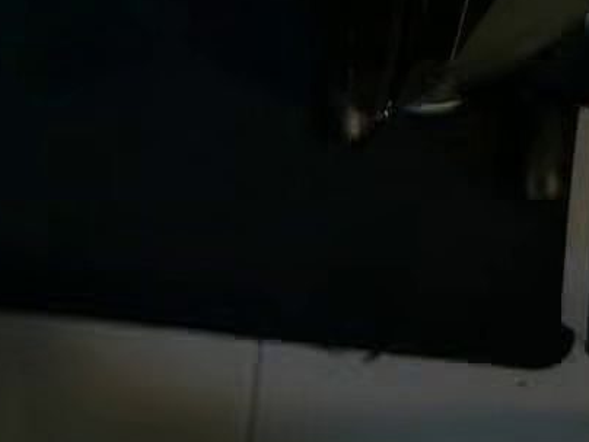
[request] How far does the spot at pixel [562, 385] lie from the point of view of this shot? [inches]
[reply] 24.8
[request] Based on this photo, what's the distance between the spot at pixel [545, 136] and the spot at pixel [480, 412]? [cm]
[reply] 31.3
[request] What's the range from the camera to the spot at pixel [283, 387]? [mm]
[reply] 630
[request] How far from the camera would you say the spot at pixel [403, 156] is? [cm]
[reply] 63.3
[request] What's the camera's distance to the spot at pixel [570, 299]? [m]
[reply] 0.640
